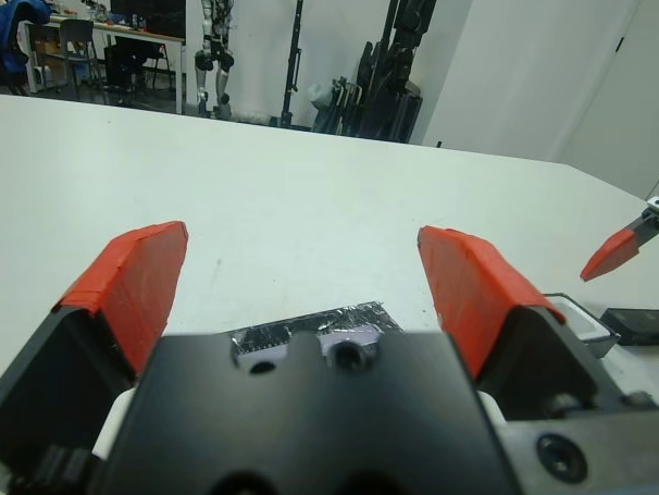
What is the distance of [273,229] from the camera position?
300 millimetres

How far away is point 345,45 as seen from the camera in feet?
9.065

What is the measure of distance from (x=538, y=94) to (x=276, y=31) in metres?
2.081

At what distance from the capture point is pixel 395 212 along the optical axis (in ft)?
1.314

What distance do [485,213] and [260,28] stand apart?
2.800m

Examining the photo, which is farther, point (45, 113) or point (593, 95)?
point (593, 95)

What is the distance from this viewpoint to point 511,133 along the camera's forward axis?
2.782 meters

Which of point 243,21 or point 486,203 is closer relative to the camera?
point 486,203

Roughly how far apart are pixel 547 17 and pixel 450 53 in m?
0.697

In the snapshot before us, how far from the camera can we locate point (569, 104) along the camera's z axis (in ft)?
9.013

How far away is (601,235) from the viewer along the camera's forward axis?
509 millimetres

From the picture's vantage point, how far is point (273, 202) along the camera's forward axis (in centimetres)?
34.5

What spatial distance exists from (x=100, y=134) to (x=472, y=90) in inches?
107.79

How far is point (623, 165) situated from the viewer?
254.0 cm

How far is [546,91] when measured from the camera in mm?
2659

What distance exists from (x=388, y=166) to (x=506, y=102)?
2.610 metres

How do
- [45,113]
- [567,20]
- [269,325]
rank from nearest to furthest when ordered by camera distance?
[269,325] < [45,113] < [567,20]

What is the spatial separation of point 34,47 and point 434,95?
2.857 m

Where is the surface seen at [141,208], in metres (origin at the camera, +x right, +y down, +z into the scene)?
(-0.163, -0.034, 0.274)

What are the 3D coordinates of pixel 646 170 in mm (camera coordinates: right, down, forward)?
(2200, -535, 2403)

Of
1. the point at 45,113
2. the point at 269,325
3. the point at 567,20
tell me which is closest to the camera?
the point at 269,325

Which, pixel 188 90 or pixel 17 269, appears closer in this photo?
pixel 17 269

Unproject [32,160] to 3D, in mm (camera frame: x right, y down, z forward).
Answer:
(-289, -85, 298)
